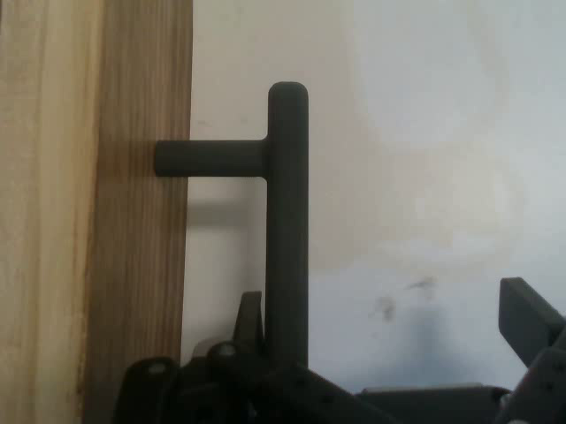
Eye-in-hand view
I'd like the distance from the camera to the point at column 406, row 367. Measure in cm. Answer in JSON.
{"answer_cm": 24.1}
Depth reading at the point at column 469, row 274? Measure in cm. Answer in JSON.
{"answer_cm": 24.7}
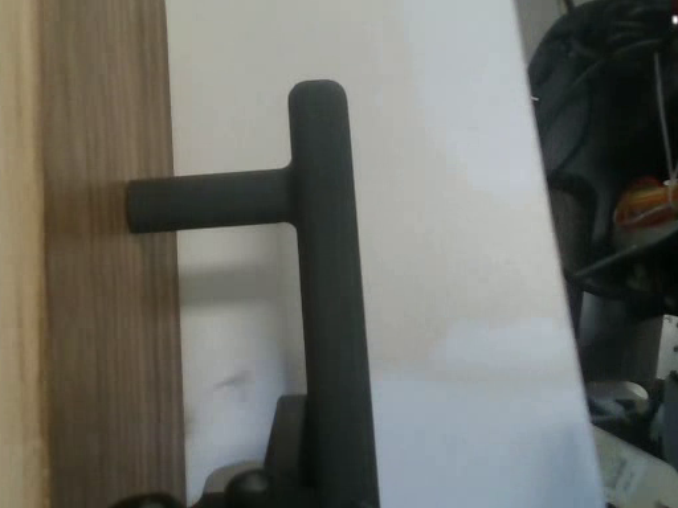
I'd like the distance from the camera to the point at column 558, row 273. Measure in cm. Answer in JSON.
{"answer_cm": 25.7}
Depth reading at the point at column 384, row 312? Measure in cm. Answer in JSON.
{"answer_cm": 25.6}
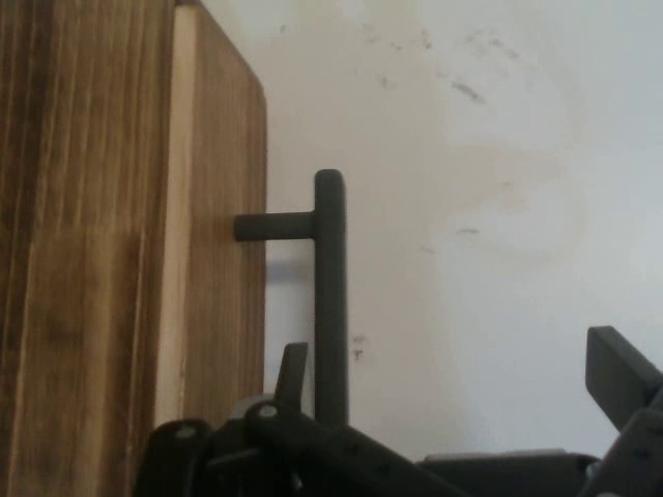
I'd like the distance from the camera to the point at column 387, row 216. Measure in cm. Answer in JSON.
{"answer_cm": 36.2}
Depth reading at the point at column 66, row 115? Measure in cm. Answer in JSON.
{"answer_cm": 25.8}
